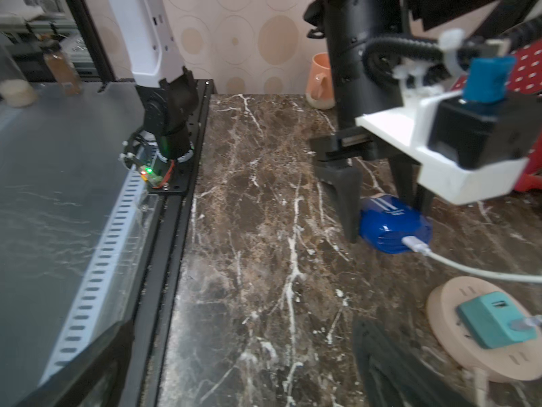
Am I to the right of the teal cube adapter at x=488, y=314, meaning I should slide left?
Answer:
No
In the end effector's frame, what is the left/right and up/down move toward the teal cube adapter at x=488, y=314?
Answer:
Right: 24.1 centimetres, down: 10.4 centimetres
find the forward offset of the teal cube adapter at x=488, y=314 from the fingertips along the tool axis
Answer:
9.3 centimetres
